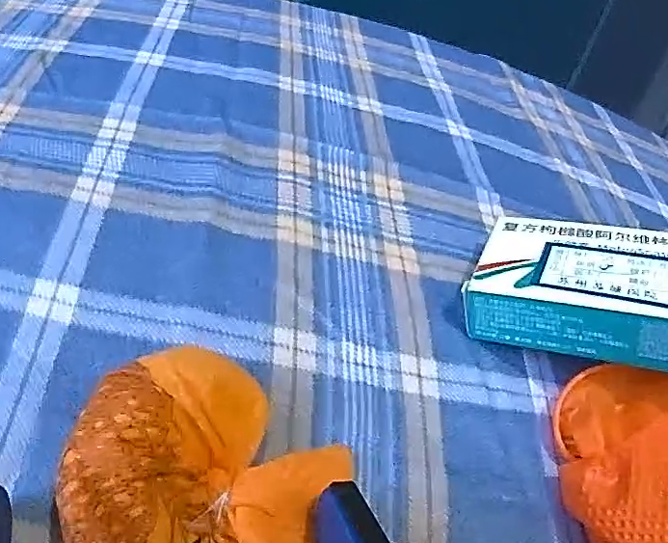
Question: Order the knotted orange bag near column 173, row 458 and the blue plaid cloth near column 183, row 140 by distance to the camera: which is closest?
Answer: the knotted orange bag

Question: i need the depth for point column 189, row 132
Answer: about 21.9 cm

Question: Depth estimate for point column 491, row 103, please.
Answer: about 33.3 cm

